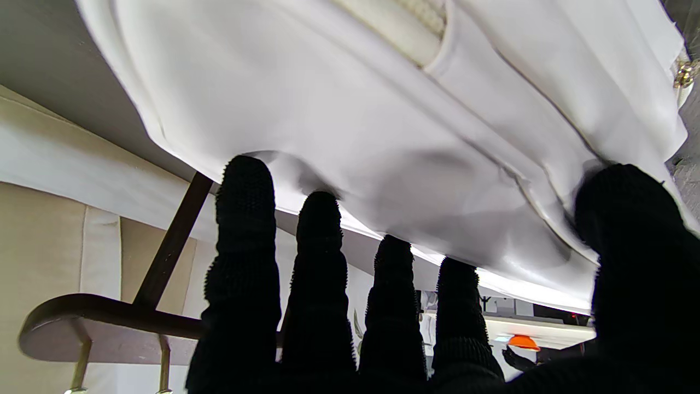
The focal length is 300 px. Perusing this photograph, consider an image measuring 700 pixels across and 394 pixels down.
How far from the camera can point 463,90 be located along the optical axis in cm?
7.5

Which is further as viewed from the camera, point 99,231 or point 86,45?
point 99,231

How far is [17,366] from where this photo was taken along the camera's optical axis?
24.7 centimetres

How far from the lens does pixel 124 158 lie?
345mm

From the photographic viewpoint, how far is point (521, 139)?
81 millimetres

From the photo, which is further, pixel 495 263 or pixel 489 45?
pixel 495 263

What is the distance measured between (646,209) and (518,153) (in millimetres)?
30

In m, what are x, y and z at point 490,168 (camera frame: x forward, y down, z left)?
(0.088, -0.008, -0.040)

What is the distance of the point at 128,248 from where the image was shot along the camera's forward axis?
1.187 ft

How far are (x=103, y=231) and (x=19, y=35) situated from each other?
0.717 ft

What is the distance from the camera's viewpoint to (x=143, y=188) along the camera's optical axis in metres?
0.385

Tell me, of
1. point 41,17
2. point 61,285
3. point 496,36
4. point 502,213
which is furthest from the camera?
point 61,285

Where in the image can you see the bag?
[356, 110]

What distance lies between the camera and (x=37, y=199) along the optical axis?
29.9 cm

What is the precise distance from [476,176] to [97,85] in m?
0.288

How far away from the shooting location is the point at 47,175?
30.1cm

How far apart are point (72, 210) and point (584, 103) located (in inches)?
17.47

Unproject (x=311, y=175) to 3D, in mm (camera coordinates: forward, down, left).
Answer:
(110, -7, 17)
